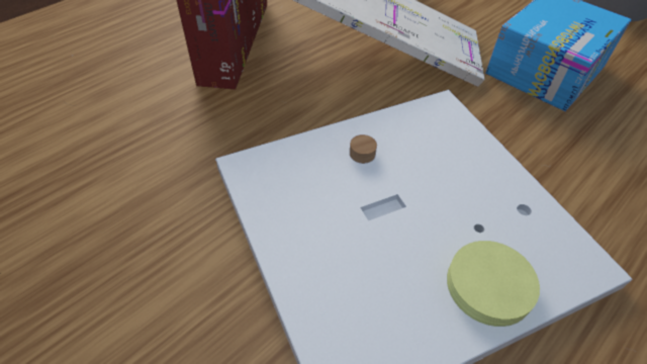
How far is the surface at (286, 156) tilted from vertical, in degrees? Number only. 90
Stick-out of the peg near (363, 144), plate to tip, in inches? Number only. 0.4
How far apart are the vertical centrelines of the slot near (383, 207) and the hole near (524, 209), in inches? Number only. 3.5
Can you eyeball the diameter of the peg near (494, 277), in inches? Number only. 1.8
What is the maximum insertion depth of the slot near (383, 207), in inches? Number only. 0.2
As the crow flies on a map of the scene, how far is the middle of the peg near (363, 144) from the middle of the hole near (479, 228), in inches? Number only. 3.6
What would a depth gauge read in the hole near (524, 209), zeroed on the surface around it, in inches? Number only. 0.2
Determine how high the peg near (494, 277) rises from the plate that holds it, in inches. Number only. 0.4
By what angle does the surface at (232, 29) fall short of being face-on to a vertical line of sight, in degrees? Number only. 90
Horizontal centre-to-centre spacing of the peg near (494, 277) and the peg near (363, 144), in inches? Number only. 4.7
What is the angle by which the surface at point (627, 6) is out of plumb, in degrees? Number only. 0
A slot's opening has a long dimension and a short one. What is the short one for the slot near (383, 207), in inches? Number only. 0.4
